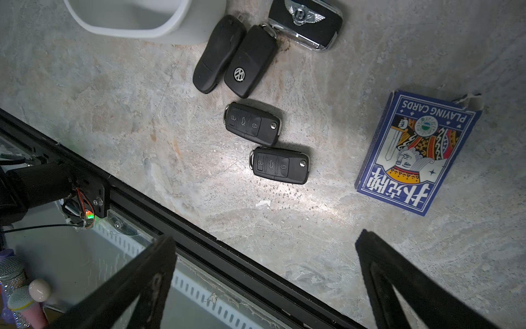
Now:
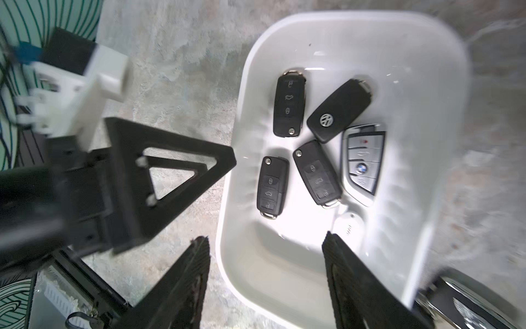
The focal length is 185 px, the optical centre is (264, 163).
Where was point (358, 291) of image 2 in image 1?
on the gripper
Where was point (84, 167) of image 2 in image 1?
moved
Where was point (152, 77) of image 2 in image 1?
out of view
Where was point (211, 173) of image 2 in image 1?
moved
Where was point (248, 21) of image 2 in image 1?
out of view
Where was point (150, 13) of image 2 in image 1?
out of view
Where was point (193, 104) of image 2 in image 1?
out of view
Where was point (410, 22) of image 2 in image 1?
out of view
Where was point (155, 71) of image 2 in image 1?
out of view
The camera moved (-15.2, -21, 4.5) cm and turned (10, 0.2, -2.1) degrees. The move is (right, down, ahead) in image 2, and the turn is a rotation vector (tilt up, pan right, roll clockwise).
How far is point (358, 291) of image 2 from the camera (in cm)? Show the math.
Match in image 1: it moves with the camera, so can't triangulate
Depth by eye ~ 6.8 cm
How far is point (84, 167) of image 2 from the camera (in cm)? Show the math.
Match in image 1: it moved, so can't triangulate
Depth by eye ~ 10.3 cm
